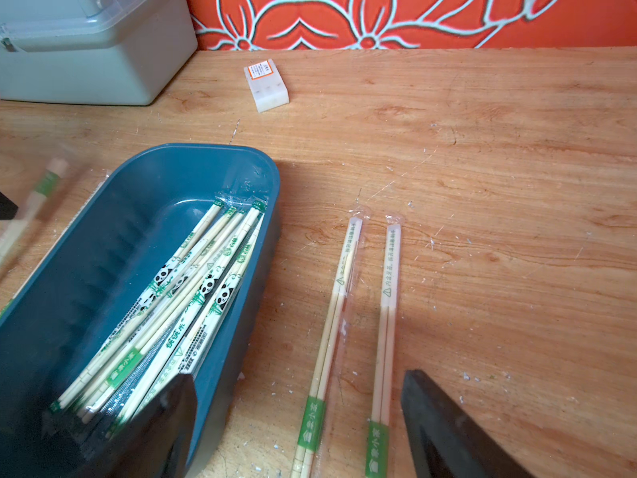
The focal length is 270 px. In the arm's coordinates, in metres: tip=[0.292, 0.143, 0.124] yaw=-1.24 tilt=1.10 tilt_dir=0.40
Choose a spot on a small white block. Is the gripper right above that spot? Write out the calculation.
Small white block: pixel (262, 75)
Going straight down, the gripper lands at: (321, 413)
Error right in the image ≈ -0.071 m
Error up in the image ≈ 0.402 m
Image right, in the arm's axes = (cos(yaw), sin(yaw)) = (cos(-1.24), sin(-1.24)) = (0.325, -0.946)
Image up, in the arm's axes = (-sin(yaw), cos(yaw)) = (0.946, 0.325)
Move = error right · image right + error up · image up = -0.071 · (0.325, -0.946) + 0.402 · (0.946, 0.325) = (0.357, 0.198) m
Goal = tip + move = (0.292, 0.143) + (0.357, 0.198) = (0.649, 0.341) m
Distance to move = √(0.357² + 0.198²) = 0.408 m
Lined up (within 0.02 m)? 0.408 ≥ 0.02, so no
